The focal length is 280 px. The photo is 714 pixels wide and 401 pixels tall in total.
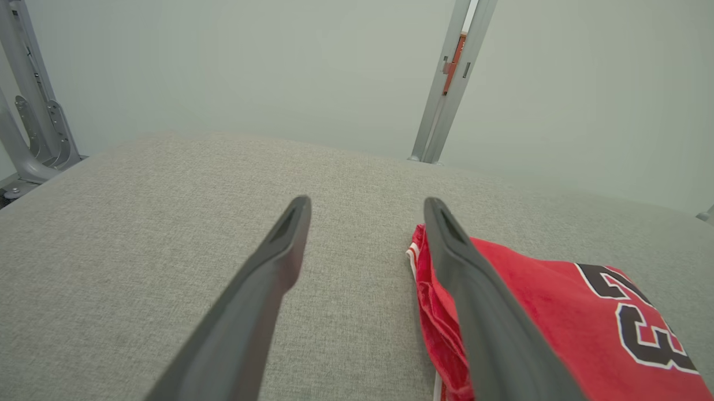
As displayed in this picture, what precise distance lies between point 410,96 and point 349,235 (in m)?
0.53

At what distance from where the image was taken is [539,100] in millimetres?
672

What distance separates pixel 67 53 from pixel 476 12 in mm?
972

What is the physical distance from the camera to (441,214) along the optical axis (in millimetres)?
96

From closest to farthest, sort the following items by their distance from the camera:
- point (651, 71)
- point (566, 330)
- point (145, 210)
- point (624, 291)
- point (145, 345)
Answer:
point (145, 345)
point (566, 330)
point (624, 291)
point (145, 210)
point (651, 71)

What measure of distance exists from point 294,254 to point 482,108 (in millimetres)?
738

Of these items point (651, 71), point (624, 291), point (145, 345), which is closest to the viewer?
point (145, 345)

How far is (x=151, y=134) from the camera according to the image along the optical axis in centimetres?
41.8

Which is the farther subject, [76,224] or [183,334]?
[76,224]

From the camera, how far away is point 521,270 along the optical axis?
0.700 feet

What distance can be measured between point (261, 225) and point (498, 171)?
2.359 ft

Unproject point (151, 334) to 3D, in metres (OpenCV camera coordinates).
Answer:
(-0.132, 0.087, 0.179)

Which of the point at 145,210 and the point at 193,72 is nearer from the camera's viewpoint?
the point at 145,210

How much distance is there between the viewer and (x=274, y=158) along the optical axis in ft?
1.26

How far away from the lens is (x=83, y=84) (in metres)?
0.68

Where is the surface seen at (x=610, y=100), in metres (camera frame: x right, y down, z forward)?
(0.634, -0.249, 0.665)

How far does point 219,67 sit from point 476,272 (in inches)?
30.24

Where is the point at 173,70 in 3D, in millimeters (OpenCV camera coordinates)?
(-448, -318, 665)

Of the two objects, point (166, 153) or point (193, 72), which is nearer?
point (166, 153)

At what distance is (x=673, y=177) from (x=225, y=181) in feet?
3.90

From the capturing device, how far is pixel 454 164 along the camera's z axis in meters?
0.78

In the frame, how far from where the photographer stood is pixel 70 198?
0.27 meters

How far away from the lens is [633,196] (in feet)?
2.69
